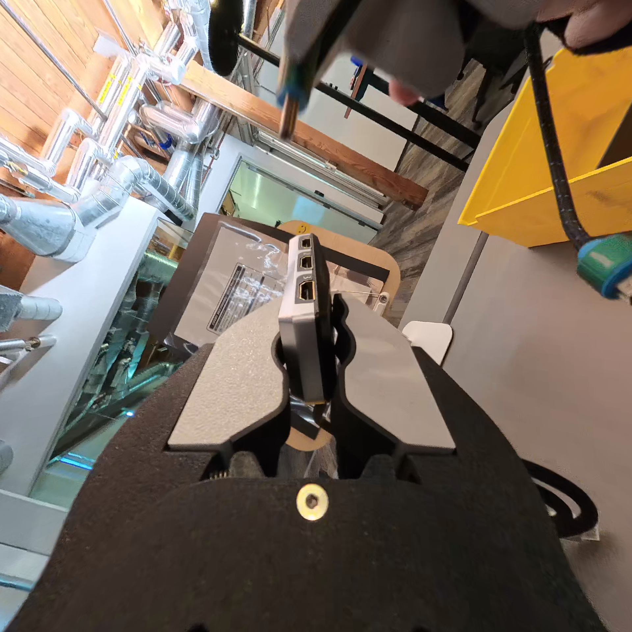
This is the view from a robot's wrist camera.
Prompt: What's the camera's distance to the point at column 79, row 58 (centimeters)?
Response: Close to 232.5 cm.

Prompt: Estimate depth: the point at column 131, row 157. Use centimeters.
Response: Roughly 233.5 cm from the viewpoint.

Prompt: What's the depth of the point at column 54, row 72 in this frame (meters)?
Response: Roughly 2.203 m.

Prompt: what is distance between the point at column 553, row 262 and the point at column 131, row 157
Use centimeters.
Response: Somewhere around 308.2 cm.

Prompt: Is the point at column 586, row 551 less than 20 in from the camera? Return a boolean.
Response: true

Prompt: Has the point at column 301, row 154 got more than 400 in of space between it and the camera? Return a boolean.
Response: false

